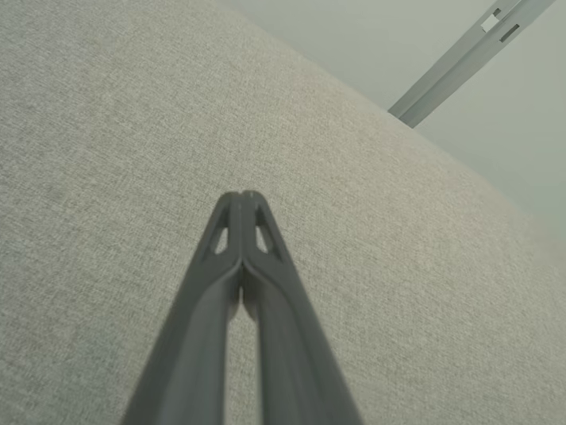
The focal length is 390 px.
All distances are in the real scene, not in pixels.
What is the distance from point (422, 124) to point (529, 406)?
0.65 metres

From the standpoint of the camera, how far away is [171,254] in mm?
181

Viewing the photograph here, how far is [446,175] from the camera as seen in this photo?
42.3 centimetres

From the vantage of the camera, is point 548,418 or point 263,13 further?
point 263,13

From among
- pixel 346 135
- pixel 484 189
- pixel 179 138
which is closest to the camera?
pixel 179 138

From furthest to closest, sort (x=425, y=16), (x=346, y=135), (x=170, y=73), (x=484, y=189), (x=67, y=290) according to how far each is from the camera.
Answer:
(x=425, y=16) → (x=484, y=189) → (x=346, y=135) → (x=170, y=73) → (x=67, y=290)

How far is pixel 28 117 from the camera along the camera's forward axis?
0.574 ft

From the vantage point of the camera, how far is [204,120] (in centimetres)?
24.7

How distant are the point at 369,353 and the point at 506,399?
0.11m

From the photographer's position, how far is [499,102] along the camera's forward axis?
2.546 feet

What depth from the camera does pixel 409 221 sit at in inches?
12.27

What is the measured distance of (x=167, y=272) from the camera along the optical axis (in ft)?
0.58

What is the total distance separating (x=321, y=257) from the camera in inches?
9.25

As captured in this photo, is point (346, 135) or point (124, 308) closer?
point (124, 308)

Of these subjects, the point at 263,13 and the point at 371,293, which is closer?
the point at 371,293

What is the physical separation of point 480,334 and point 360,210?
113 millimetres

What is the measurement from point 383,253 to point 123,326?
0.18 metres

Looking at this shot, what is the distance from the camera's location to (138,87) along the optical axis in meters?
0.23

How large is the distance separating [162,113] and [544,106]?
0.80 metres

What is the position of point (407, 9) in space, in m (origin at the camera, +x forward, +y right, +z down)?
(0.663, 0.213, -0.346)

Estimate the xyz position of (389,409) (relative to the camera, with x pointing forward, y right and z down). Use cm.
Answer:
(20.8, 5.3, 9.8)

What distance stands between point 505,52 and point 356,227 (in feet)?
2.07

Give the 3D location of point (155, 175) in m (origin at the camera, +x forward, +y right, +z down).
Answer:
(0.199, -0.068, -0.019)
